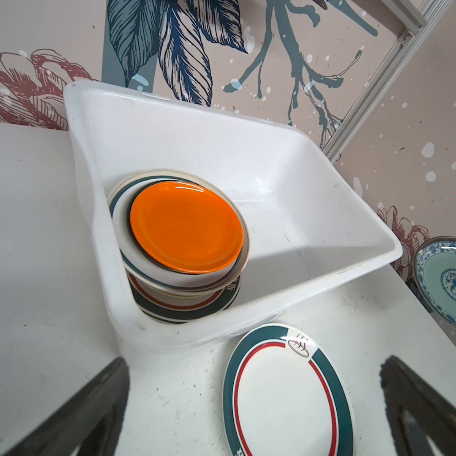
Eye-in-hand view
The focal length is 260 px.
Q: Not the length, the width: how wide is the orange plate at [186, 224]?
A: around 5.9 in
Q: Estimate how far from the lens the teal-rimmed plate at [287, 414] is.
A: around 12.1 in
